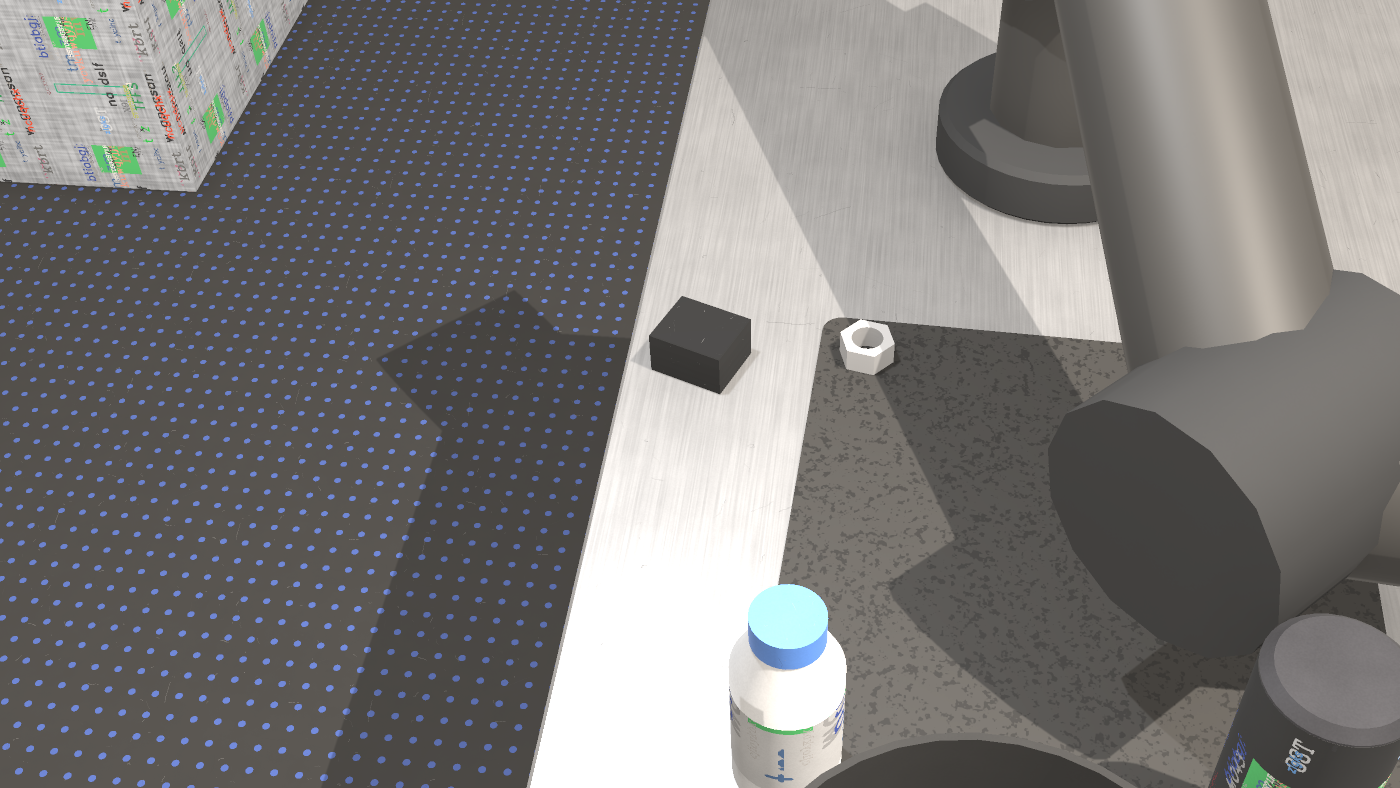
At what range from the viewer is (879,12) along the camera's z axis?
1064 mm

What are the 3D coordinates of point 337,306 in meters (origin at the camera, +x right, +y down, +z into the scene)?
(-0.478, -0.115, 2.025)

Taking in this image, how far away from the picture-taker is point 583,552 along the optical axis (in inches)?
28.84

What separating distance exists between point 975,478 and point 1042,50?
0.256 metres

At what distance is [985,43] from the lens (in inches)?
40.61

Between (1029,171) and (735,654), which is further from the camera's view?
(1029,171)

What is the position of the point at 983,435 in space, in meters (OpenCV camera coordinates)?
(0.143, 0.021, 0.776)

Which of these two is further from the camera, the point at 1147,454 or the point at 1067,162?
the point at 1067,162

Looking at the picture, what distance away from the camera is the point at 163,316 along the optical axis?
6.637 ft

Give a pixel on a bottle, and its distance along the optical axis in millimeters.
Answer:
[786, 692], 576 millimeters

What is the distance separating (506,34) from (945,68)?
5.217ft

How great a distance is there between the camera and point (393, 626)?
1652 mm

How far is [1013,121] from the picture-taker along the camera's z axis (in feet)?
2.933

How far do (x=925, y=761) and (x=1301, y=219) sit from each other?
252mm

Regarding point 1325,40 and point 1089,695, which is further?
point 1325,40

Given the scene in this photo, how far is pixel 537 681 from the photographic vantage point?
1.596 metres

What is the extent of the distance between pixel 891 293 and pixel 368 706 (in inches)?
36.70

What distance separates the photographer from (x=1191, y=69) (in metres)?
0.603
